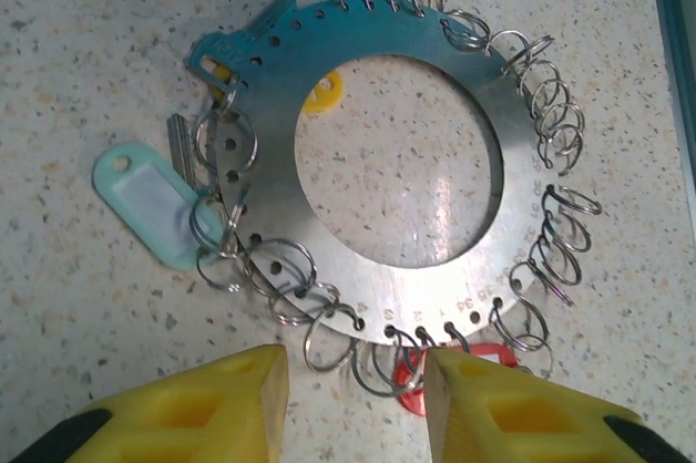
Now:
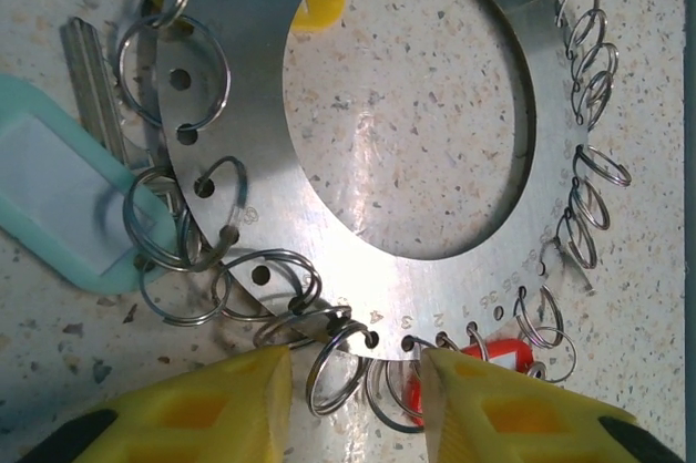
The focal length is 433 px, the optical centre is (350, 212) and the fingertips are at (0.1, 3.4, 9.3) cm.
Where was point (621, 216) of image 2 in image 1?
[612, 248]
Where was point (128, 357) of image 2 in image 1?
[187, 315]
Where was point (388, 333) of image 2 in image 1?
[372, 321]
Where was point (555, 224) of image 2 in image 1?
[529, 248]
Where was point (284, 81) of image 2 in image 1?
[296, 143]
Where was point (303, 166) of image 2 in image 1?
[309, 198]
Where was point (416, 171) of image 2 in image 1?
[400, 203]
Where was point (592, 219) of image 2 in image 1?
[569, 246]
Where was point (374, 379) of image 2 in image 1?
[363, 358]
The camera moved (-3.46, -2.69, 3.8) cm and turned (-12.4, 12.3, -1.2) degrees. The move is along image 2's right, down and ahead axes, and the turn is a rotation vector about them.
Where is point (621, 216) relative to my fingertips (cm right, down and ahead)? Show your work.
In image 1: (612, 248)
Lens distortion: small
Without the rotation = (612, 248) rotated by (12.4, -12.3, 1.2) degrees = (499, 159)
Shift in x = 499 − 621 = -122 px
Pixels from centre = 499 − 350 = 149 px
Depth = (focal length × move right − pixels from centre × move ahead) ÷ shift = (433 × (-3.46) − 149 × 3.8) ÷ (-122) = (-1498.18 − 566.2) ÷ (-122) = -2064.38 ÷ (-122) = 16.9 cm
Right of the camera ≈ 10.7 cm
Down from the camera ≈ 0.2 cm
From the fingertips = (right, down, depth) − fingertips = (10.7, 0.2, 16.9) − (0.1, 3.4, 9.3) = (10.6, -3.2, 7.6) cm
Is that point where the fingertips would close? no
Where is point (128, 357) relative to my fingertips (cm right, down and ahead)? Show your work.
In image 1: (187, 315)
Lens distortion: small
Without the rotation = (187, 315) rotated by (12.4, -12.3, 1.2) degrees = (75, 220)
Shift in y = 220 − 357 = -137 px
Pixels from centre = 220 − 212 = 8 px
Depth = (focal length × move down − pixels from centre × move ahead) ÷ shift = (433 × (-2.69) − 8 × 3.8) ÷ (-137) = (-1164.77 − 30.4) ÷ (-137) = -1195.17 ÷ (-137) = 8.7 cm
Right of the camera = (x − centre x) × depth ÷ focal length = (128 − 350) × 8.7 ÷ 433 = -4.5 cm
Down from the camera = (y − centre y) × depth ÷ focal length = (357 − 212) × 8.7 ÷ 433 = 2.9 cm
From the fingertips = (right, down, depth) − fingertips = (-4.5, 2.9, 8.7) − (0.1, 3.4, 9.3) = (-4.6, -0.5, -0.6) cm
Is that point where the fingertips would close? maybe
